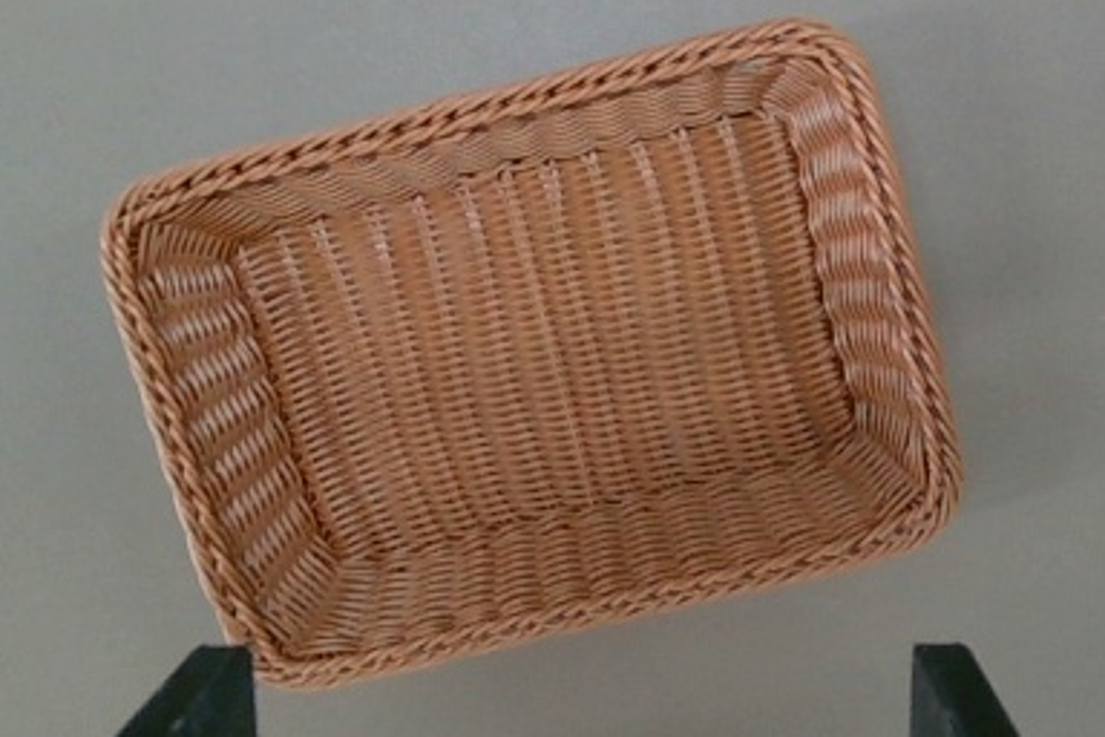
What is the longest measurement of the brown basket at column 568, row 349 (centimetres)?
Answer: 34.1 cm
Checking: how far is the brown basket at column 568, row 349 from my camera right now (centimetres)?
Answer: 54.6 cm
how wide would u say the brown basket at column 568, row 349 is
Answer in centimetres.
Answer: 24.1 cm
